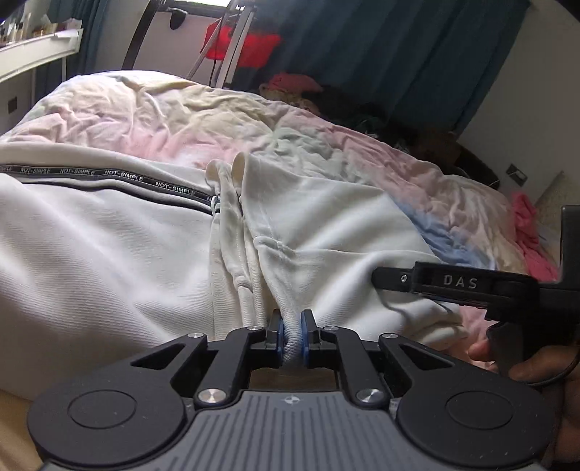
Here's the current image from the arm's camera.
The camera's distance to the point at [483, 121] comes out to 59.6 in.
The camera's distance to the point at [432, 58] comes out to 50.8 in.
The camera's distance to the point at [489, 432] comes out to 1.5 in.
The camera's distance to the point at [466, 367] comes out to 2.6 in.
